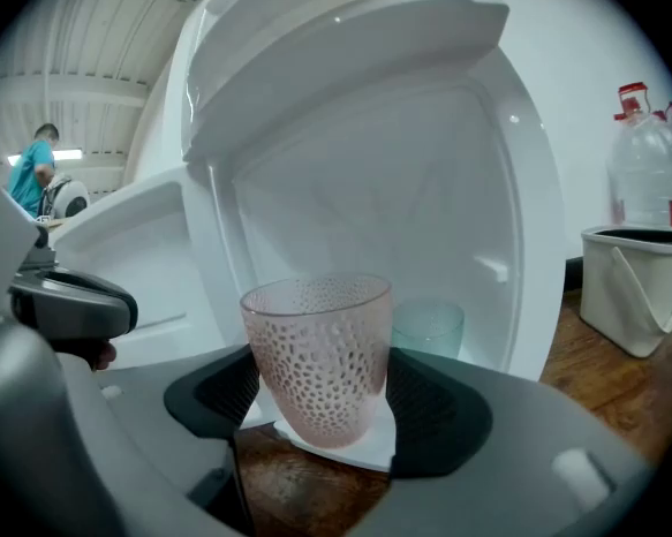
sensor-to-cabinet at column 443, row 181 distance - 21 centimeters
the spot at column 226, row 196 observed depth - 16 centimeters
Euclidean the spot at column 206, row 164–the cabinet at column 443, row 181 - 30 centimeters
camera-to-spot at column 206, row 137 distance - 11 centimeters
the spot at column 336, row 287 depth estimate - 10 centimeters
camera depth of the spot at column 206, row 164 - 14 centimeters
depth at the spot at column 243, row 150 - 14 centimeters
the spot at column 254, row 243 depth - 18 centimeters
